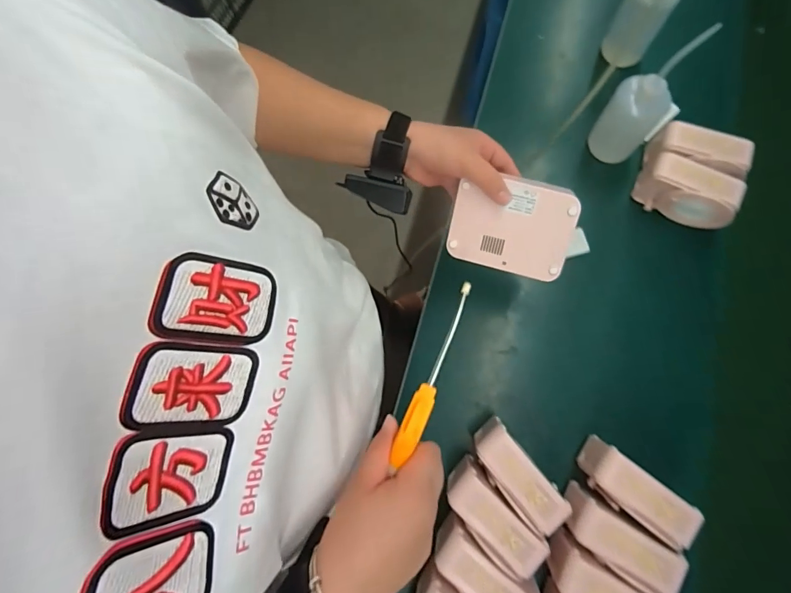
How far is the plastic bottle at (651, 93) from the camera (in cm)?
60.7
